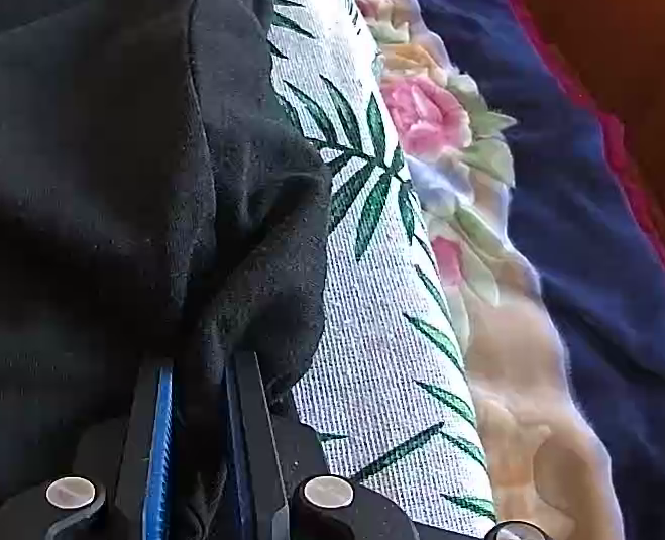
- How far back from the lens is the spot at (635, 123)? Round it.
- 125 cm.
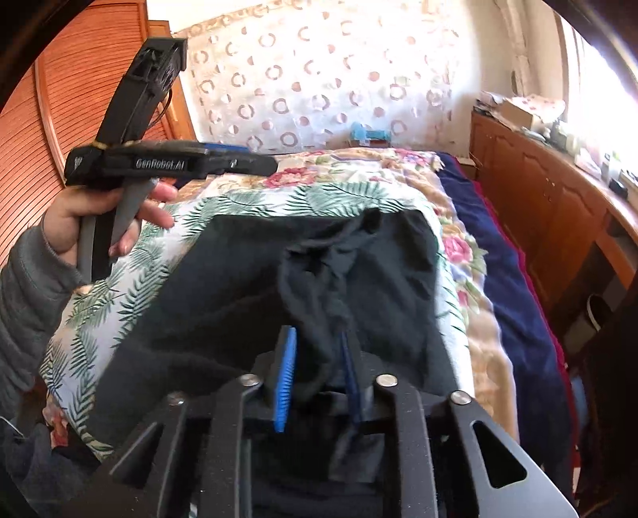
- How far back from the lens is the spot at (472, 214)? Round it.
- 79 cm.
